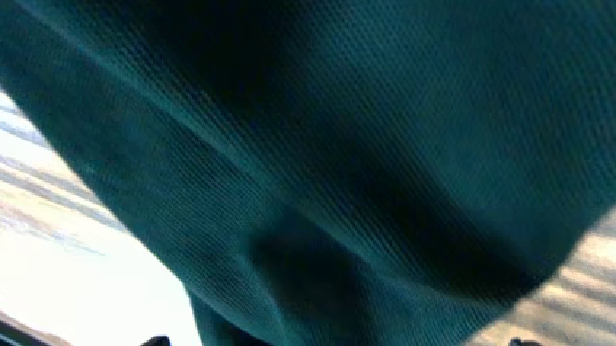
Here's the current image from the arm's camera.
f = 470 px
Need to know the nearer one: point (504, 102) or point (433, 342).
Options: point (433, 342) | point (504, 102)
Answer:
point (504, 102)
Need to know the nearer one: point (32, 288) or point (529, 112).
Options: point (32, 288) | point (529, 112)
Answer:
point (529, 112)
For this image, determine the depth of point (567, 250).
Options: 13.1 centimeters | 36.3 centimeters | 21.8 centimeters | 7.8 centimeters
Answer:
7.8 centimeters
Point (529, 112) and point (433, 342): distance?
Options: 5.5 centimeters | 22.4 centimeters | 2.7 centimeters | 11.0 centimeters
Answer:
5.5 centimeters
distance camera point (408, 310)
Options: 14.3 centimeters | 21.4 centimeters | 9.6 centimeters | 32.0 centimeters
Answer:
9.6 centimeters
